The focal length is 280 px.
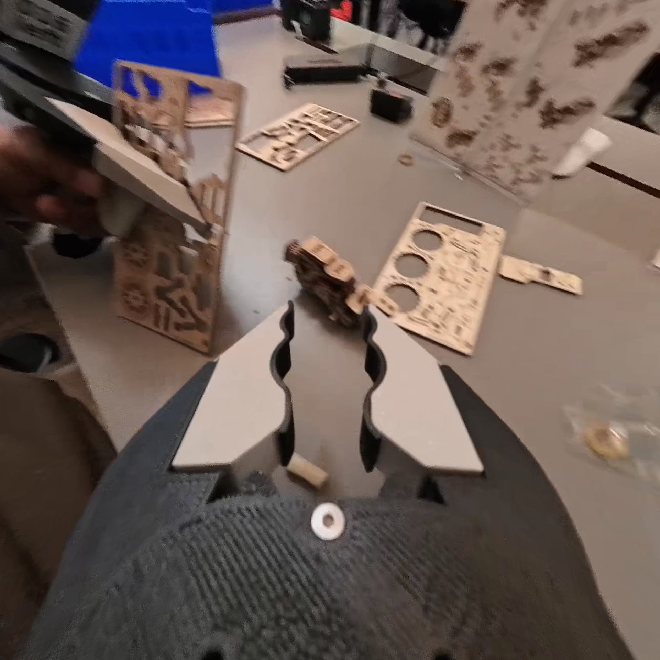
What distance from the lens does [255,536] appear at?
4.8 centimetres

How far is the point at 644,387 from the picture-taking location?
0.205 m

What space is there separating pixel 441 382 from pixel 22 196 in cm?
30.5

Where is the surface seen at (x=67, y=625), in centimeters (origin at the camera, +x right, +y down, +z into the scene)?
(-3.9, 4.4, 4.1)

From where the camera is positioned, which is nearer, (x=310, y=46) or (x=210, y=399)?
(x=210, y=399)

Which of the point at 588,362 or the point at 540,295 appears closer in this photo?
the point at 588,362

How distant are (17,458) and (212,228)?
0.183 meters

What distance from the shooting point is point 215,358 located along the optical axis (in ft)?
0.685

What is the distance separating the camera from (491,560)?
45 mm

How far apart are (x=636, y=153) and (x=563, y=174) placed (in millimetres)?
147

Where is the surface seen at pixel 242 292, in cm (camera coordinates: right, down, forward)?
(-7.6, -3.2, 24.1)

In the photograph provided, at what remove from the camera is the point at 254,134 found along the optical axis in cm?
37.5

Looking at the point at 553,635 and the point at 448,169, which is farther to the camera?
the point at 448,169

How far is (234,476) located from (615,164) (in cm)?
56.2

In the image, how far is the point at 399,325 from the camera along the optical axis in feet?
0.738

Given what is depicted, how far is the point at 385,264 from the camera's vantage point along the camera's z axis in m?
0.263

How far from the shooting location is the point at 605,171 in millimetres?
358

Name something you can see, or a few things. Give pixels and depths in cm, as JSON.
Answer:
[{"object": "half-built wooden model", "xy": [327, 282], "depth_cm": 20.9}, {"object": "upright wooden sheet", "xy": [232, 148], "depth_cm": 15.8}]
